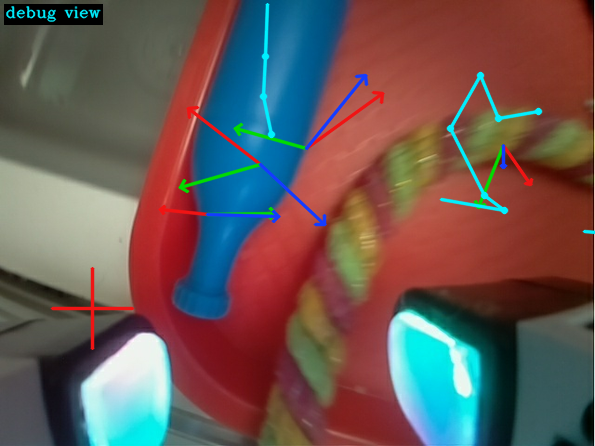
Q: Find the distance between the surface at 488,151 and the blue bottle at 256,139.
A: 72 millimetres.
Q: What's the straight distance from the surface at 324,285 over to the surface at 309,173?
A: 41 millimetres.
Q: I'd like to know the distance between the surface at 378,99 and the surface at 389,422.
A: 113 millimetres.
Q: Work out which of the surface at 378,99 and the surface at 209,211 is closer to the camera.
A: The surface at 209,211.
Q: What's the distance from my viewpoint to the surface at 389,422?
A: 101 millimetres.
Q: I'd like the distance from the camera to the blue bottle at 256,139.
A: 83 millimetres.
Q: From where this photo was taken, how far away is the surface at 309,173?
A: 107 millimetres.
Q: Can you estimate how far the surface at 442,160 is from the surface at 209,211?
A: 71 millimetres.
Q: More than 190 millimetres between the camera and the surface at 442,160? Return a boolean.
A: False
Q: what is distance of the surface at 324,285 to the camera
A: 88 millimetres.
